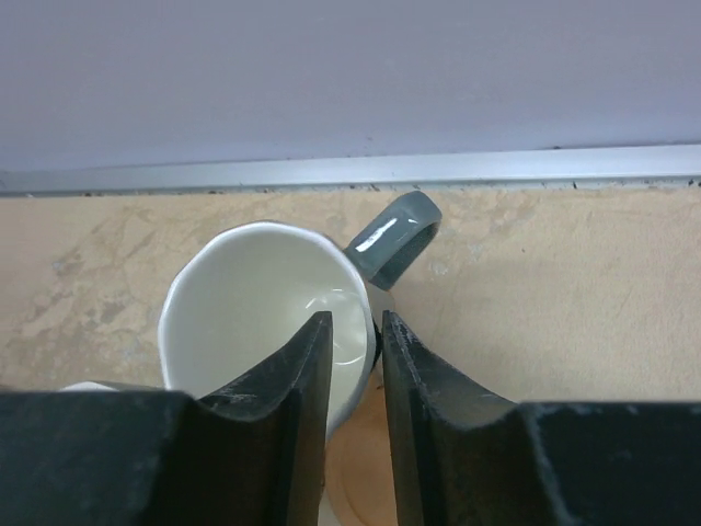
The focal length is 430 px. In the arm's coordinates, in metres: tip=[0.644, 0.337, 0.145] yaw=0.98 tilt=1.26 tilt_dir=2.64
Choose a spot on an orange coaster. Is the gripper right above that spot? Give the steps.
Orange coaster: at (362, 482)
Where the gripper would land: (371, 335)
Offset right in the picture ≈ -0.029 m
Offset up in the picture ≈ -0.061 m
Picture right, in the arm's axes = (cos(yaw), sin(yaw)) = (cos(0.98), sin(0.98)) = (0.557, 0.830)
Picture up, in the arm's axes = (-sin(yaw), cos(yaw)) = (-0.830, 0.557)
Move = offset right × picture right + offset up × picture up = -0.029 × (0.557, 0.830) + (-0.061) × (-0.830, 0.557) = (0.034, -0.058) m
Goal = tip + move = (0.644, 0.337) + (0.034, -0.058) = (0.678, 0.279) m
Distance to move = √(0.034² + (-0.058)²) = 0.067 m
Lined up (within 0.02 m)? 0.067 ≥ 0.02, so no
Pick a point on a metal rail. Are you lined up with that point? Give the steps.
Metal rail: at (351, 170)
Where the gripper would land: (371, 335)
Offset right in the picture ≈ -0.036 m
Offset up in the picture ≈ 0.141 m
Picture right, in the arm's axes = (cos(yaw), sin(yaw)) = (cos(0.98), sin(0.98)) = (0.557, 0.830)
Picture up, in the arm's axes = (-sin(yaw), cos(yaw)) = (-0.830, 0.557)
Move = offset right × picture right + offset up × picture up = -0.036 × (0.557, 0.830) + 0.141 × (-0.830, 0.557) = (-0.137, 0.049) m
Goal = tip + move = (0.644, 0.337) + (-0.137, 0.049) = (0.507, 0.386) m
Distance to move = √((-0.137)² + 0.049²) = 0.145 m
Lined up (within 0.02 m)? 0.145 ≥ 0.02, so no
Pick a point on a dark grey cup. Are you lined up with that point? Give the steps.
Dark grey cup: at (263, 318)
Where the gripper would land: (371, 335)
Offset right in the picture ≈ -0.045 m
Offset up in the picture ≈ 0.008 m
Picture right, in the arm's axes = (cos(yaw), sin(yaw)) = (cos(0.98), sin(0.98)) = (0.557, 0.830)
Picture up, in the arm's axes = (-sin(yaw), cos(yaw)) = (-0.830, 0.557)
Move = offset right × picture right + offset up × picture up = -0.045 × (0.557, 0.830) + 0.008 × (-0.830, 0.557) = (-0.032, -0.033) m
Goal = tip + move = (0.644, 0.337) + (-0.032, -0.033) = (0.612, 0.304) m
Distance to move = √((-0.032)² + (-0.033)²) = 0.046 m
Lined up (within 0.02 m)? 0.046 ≥ 0.02, so no
